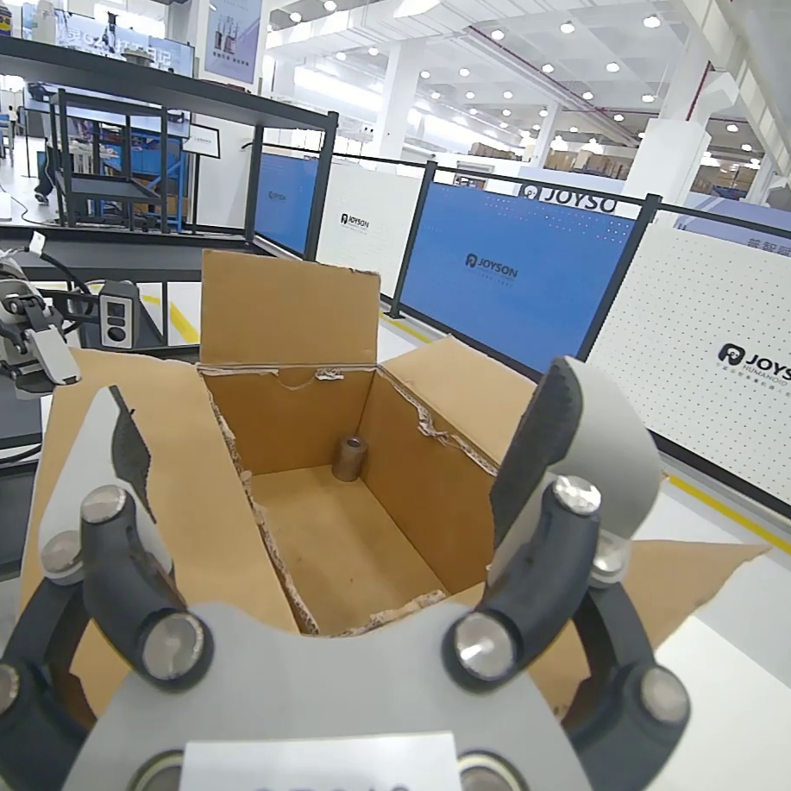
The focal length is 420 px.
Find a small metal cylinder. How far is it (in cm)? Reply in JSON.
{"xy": [350, 449], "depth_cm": 54.1}
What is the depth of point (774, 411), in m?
1.644
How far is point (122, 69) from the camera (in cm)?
64.6
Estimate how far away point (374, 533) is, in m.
0.487
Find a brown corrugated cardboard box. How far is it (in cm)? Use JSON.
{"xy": [431, 459], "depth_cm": 45.0}
